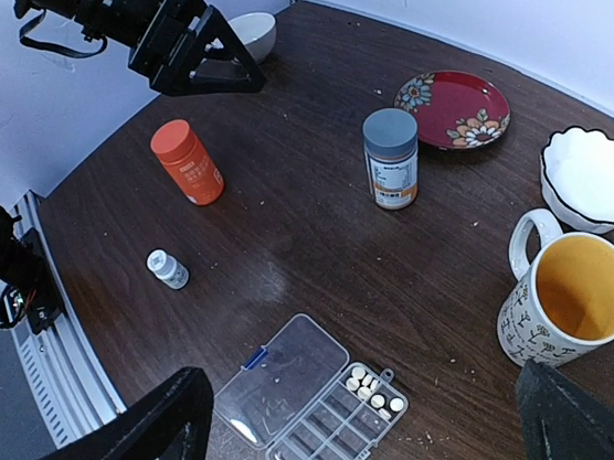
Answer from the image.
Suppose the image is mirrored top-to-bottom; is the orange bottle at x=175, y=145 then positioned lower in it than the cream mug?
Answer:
yes
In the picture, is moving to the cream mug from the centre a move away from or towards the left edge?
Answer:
away from
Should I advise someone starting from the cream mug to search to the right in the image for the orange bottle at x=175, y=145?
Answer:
no
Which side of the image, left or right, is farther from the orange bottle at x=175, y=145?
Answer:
right
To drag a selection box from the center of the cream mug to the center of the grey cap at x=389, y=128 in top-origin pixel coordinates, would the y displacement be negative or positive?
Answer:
negative
